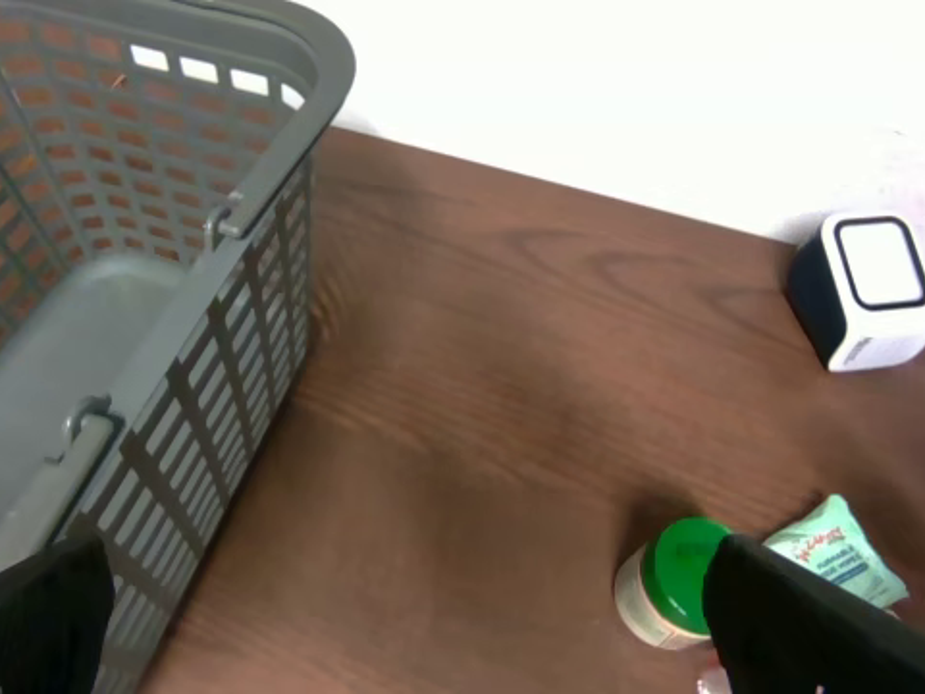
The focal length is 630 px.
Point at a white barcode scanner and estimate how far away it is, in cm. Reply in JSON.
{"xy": [858, 290], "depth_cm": 52.1}
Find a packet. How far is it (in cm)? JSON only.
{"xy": [819, 542], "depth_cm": 43.9}
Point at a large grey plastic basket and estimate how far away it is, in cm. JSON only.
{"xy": [45, 147], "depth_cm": 45.4}
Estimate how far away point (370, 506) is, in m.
0.477
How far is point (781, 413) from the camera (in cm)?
53.3
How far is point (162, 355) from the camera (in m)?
0.230
